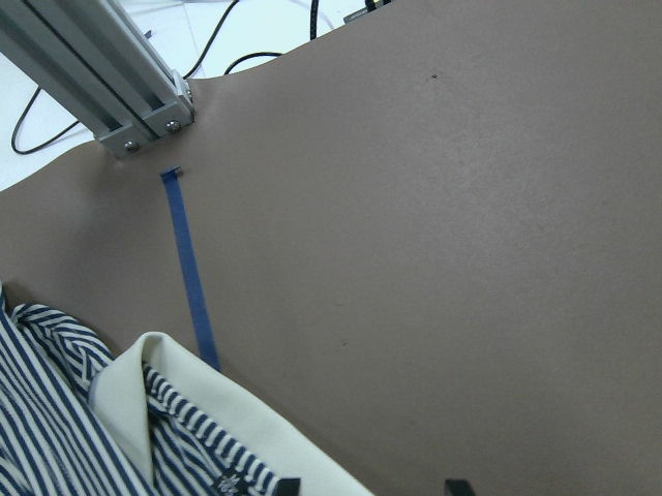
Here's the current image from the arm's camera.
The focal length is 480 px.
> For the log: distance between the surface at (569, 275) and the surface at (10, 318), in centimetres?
33.2 cm.
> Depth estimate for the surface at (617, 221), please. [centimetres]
23.9 cm.
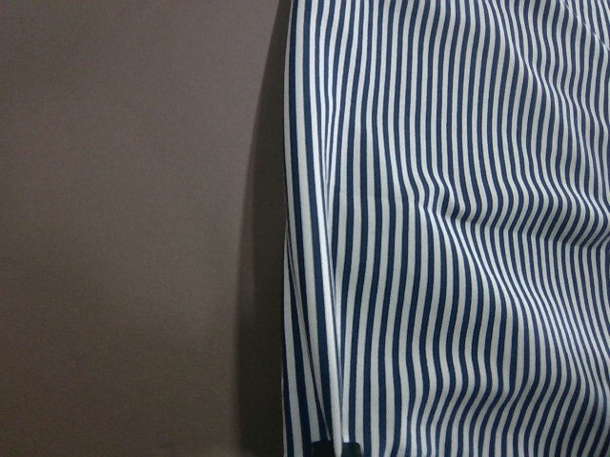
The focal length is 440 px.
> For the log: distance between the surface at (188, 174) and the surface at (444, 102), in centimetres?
13.4 cm.
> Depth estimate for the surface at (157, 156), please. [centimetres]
18.0 cm.
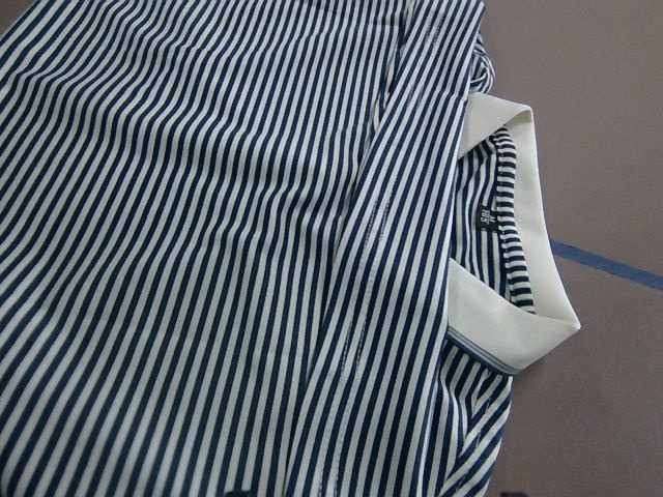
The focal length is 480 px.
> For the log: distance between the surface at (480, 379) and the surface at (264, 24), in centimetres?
26.4 cm.
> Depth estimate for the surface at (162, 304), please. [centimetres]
21.8 cm.
